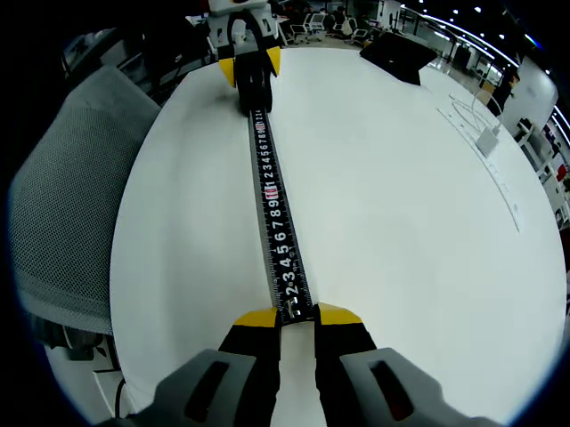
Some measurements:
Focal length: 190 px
**Question:** Is the blade seen at <278, 222> farther from the camera than the point at <187, 139>, or is it the other way around?
**Answer:** The point at <187, 139> sits farther back.

**Question:** Given 30 centimeters, is the point at <376, 182> nearer the camera than that? (Y/N)
**Answer:** Y

**Question:** The point at <305, 374> or the point at <362, 218>: which one is farther away from the camera?
**Answer:** It's the point at <362, 218>.

